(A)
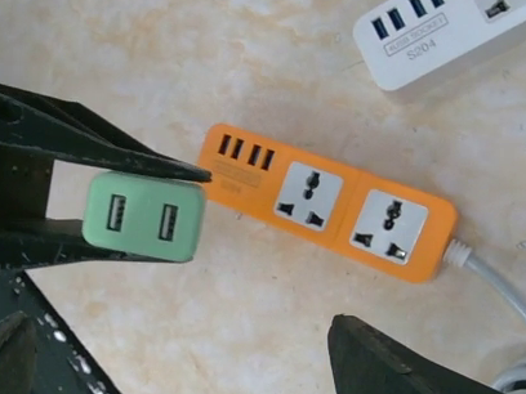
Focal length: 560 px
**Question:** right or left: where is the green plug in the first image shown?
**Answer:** left

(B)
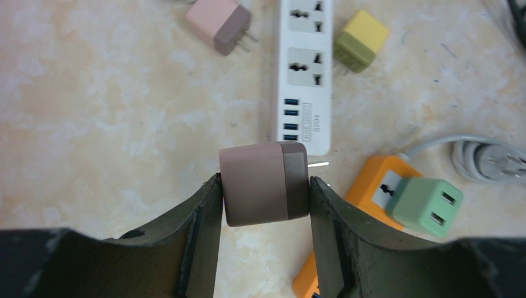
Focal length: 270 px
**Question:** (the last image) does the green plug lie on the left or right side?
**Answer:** right

